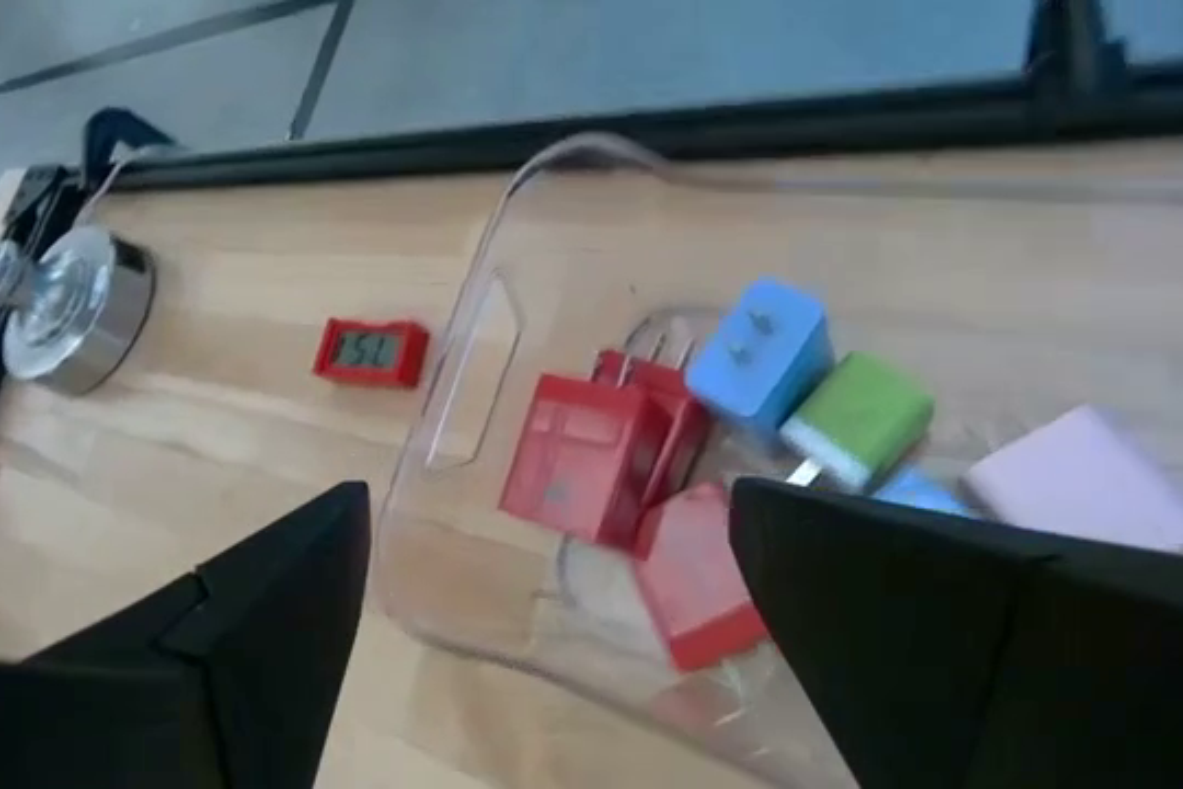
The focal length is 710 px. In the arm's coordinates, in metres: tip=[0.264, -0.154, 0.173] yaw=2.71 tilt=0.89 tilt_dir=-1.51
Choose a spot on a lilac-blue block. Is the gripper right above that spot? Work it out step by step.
Lilac-blue block: at (761, 364)
Spot straight below the gripper: (780, 616)
Gap right in the image ≈ 0.014 m (measured parallel to the ground, though from here the point appears left of the landing spot)
Gap up in the image ≈ 0.073 m
Image right, in the arm's axes = (cos(yaw), sin(yaw)) = (cos(2.71), sin(2.71)) = (-0.908, 0.418)
Image up, in the arm's axes = (-sin(yaw), cos(yaw)) = (-0.418, -0.908)
Move = gap right × image right + gap up × image up = 0.014 × (-0.908, 0.418) + 0.073 × (-0.418, -0.908) = (-0.043, -0.060) m
Target = tip + move = (0.264, -0.154) + (-0.043, -0.060) = (0.221, -0.214) m
Distance to move = √((-0.043)² + (-0.060)²) = 0.074 m
Lined up (within 0.02 m)? 0.074 ≥ 0.02, so no
